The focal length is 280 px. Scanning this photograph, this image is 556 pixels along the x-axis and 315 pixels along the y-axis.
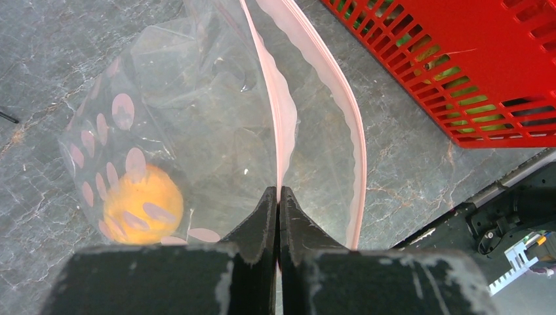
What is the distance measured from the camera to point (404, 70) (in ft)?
1.249

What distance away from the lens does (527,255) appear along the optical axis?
1.409 ft

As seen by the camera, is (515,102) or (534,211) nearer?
(515,102)

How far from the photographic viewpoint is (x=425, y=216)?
0.403 meters

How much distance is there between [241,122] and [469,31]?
0.842ft

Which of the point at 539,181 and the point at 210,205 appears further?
the point at 539,181

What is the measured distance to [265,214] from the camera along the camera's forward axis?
10.6 centimetres

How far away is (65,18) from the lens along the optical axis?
34.0cm

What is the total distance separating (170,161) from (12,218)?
176mm

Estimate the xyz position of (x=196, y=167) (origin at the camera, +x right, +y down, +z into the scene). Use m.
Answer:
(-0.104, 0.010, 0.344)

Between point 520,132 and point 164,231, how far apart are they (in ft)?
1.318

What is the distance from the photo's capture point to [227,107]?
1.132ft

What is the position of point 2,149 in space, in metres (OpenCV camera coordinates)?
(-0.311, -0.010, 0.312)

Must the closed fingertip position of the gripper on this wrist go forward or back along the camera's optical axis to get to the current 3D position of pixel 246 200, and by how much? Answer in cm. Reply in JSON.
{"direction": "forward", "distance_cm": 19.5}

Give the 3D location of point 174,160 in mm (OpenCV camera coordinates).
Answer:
(-130, 2, 338)

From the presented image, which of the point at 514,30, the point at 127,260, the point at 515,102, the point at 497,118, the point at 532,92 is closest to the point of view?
the point at 127,260

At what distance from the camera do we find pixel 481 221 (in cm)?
41.0

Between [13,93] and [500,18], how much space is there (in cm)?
50.6

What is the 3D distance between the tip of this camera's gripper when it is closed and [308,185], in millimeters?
229

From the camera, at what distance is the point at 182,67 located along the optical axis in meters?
0.343

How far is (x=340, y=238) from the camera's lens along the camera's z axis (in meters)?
0.376

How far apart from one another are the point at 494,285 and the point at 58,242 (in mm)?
575

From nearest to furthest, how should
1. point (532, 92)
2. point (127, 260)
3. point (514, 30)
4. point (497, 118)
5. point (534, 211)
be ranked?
1. point (127, 260)
2. point (514, 30)
3. point (532, 92)
4. point (497, 118)
5. point (534, 211)

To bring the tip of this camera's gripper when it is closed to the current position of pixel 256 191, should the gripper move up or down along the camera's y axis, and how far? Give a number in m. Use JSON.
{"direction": "down", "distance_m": 0.022}

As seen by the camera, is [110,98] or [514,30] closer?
[514,30]

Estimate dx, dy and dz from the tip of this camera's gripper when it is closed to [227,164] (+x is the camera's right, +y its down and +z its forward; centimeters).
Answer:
(-6.6, -1.1, 19.9)

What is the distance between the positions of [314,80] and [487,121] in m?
0.219
